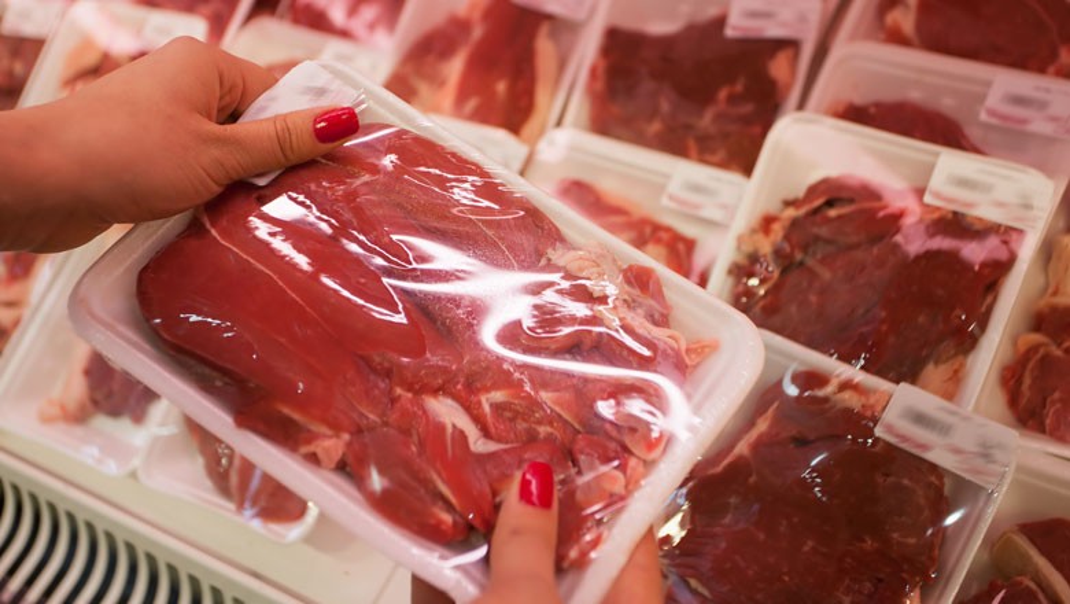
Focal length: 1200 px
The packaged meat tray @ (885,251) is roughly 16 cm across.
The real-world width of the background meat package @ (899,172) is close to 17 cm.
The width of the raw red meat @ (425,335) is 15 cm.
